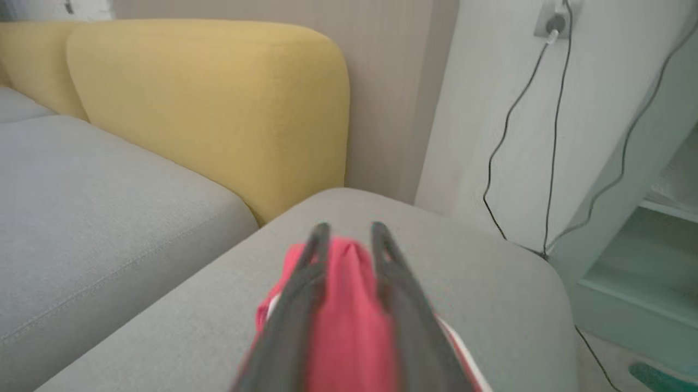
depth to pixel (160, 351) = 0.28 m
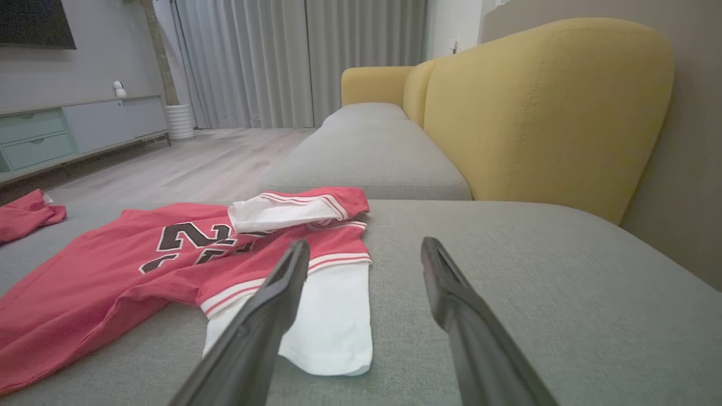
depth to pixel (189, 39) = 3.32 m
